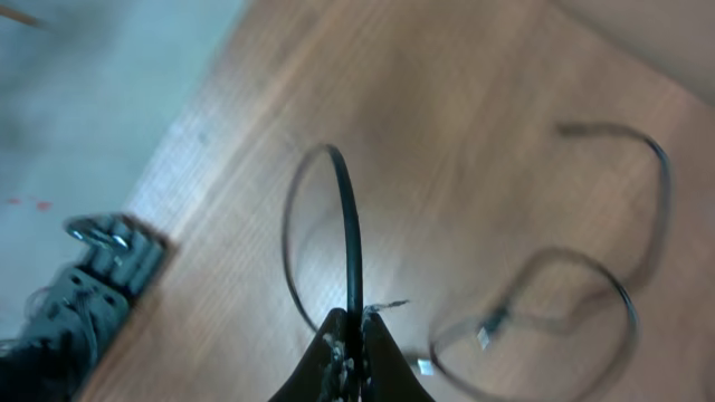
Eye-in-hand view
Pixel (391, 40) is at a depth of 35.4 cm.
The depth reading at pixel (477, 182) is 35.8 cm.
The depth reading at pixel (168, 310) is 35.8 cm.
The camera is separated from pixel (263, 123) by 35.4 cm.
